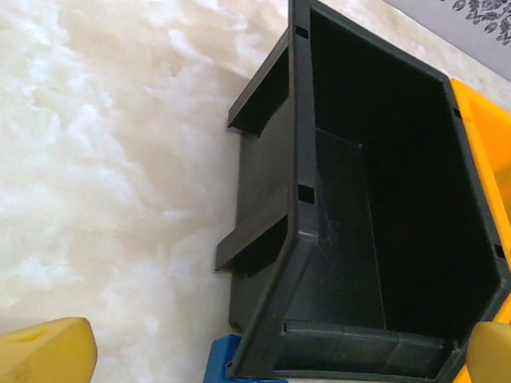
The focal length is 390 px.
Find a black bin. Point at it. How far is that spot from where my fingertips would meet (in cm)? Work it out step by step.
Where the fingertips would meet: at (281, 340), depth ≈ 9.4 cm
Black bin: at (384, 204), depth ≈ 26.1 cm
Ahead = object depth - fingertip depth = 26.1 - 9.4 = 16.7 cm
Right of the fingertips ≈ 7.0 cm
Down from the fingertips ≈ -3.0 cm
Distance = √(ahead² + right² + down²) = √(16.7² + 7.0² + (-3.0)²) = 18.4 cm
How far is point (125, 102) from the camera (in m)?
0.211
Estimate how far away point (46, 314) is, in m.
0.150
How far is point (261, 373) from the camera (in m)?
0.150
